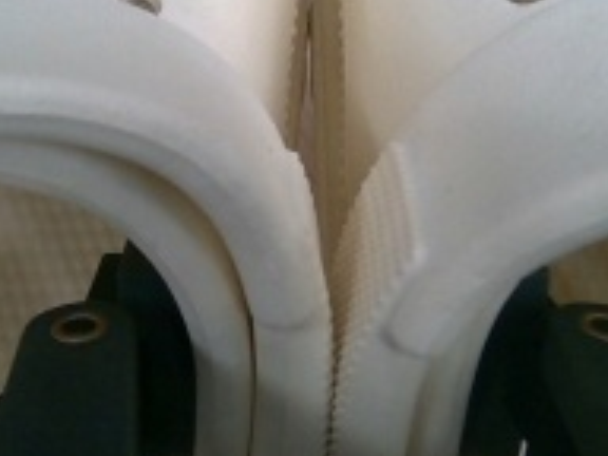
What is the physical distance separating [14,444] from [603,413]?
49mm

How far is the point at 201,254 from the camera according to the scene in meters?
0.07

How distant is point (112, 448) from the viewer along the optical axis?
0.06 m

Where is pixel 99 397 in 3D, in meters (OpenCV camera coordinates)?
(-0.018, 0.015, 0.061)

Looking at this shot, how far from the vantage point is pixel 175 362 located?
0.08 meters

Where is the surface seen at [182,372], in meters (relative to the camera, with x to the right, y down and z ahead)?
(-0.014, 0.016, 0.078)

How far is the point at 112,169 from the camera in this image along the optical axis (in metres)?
0.06

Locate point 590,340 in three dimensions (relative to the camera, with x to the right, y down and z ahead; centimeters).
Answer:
(2.8, 1.1, 7.2)

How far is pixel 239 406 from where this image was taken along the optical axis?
77mm

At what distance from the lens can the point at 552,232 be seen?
63mm

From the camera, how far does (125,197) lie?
65 millimetres

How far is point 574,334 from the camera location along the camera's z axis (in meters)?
0.07

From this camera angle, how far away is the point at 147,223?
0.07 metres
